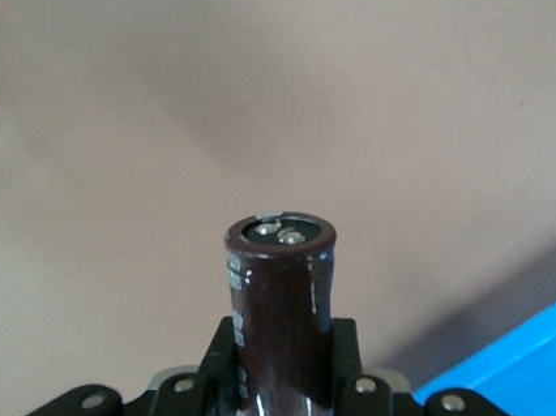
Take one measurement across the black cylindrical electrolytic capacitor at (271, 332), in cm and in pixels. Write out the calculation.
Physical size ≈ 2.5 cm
Edge pixels: (235, 332), (330, 332)
Size in pixels = 330 − 235 = 95 px
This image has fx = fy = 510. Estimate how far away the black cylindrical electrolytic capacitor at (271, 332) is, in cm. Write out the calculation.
Depth = focal length × physical size / size in pixels = 510 × 2.5 / 95 = 13.4 cm
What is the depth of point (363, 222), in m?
0.299
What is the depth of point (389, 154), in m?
0.287
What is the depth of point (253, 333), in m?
0.130
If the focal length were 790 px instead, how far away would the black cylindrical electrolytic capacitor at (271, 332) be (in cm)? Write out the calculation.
Depth = focal length × physical size / size in pixels = 790 × 2.5 / 95 = 20.8 cm
